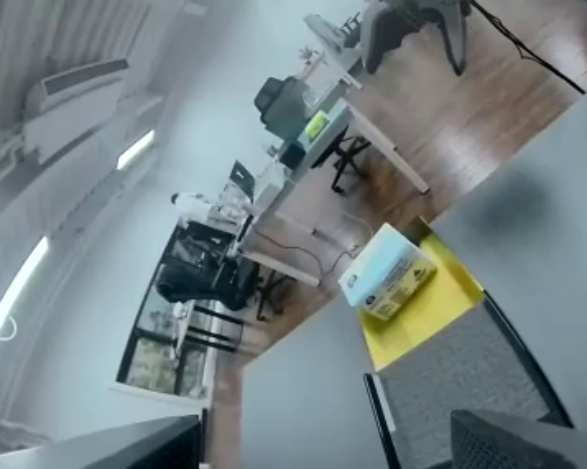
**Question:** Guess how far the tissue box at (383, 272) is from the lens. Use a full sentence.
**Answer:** From where the picture was taken, the tissue box at (383, 272) is about 0.34 m away.

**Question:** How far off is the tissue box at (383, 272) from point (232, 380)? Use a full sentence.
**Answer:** Point (232, 380) and the tissue box at (383, 272) are 2.98 m apart.

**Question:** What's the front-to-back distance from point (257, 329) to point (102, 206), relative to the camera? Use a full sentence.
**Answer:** The depth offset of point (102, 206) relative to point (257, 329) is 0.70 m.

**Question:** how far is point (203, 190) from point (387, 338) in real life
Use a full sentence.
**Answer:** Point (387, 338) and point (203, 190) are 5.38 m apart.

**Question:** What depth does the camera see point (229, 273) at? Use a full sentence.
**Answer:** The z-distance from the camera to point (229, 273) is 2.45 m.

